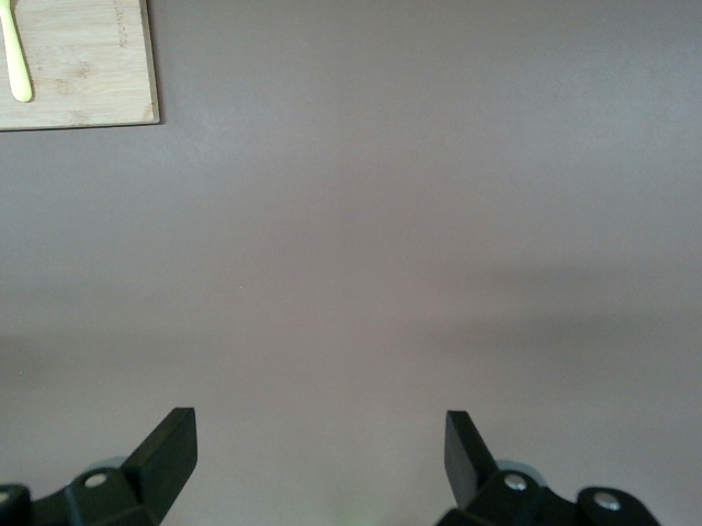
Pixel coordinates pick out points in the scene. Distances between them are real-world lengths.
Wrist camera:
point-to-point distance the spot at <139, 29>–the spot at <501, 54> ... 44.1 centimetres
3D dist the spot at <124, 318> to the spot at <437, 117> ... 51.0 centimetres
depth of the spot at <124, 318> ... 60.3 centimetres
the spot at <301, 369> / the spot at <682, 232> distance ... 54.6 centimetres
